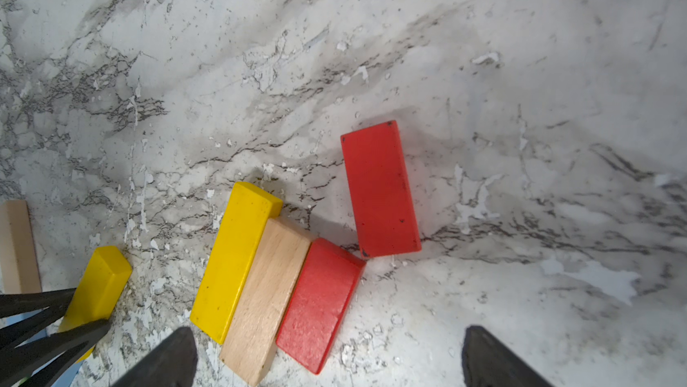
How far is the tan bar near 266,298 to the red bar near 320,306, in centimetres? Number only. 3.3
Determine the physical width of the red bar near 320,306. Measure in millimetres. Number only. 31
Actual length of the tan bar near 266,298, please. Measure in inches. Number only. 3.7
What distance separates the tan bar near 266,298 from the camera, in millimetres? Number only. 160
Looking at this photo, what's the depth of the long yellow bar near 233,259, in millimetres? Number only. 168
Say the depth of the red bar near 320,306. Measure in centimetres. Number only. 14.9
